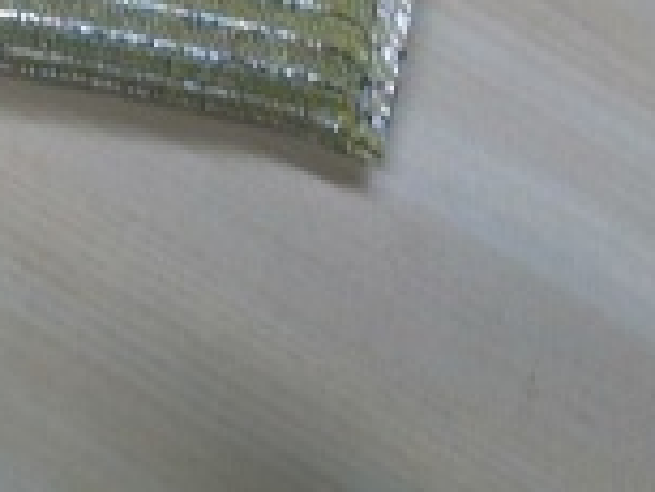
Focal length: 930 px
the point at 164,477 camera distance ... 150 mm.
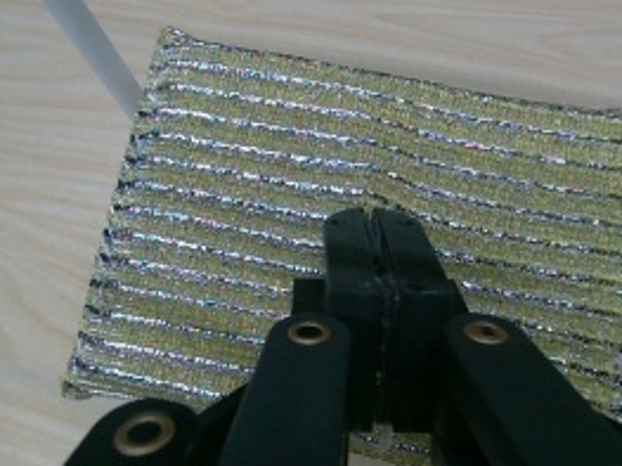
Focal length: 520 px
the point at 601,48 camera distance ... 206 mm.
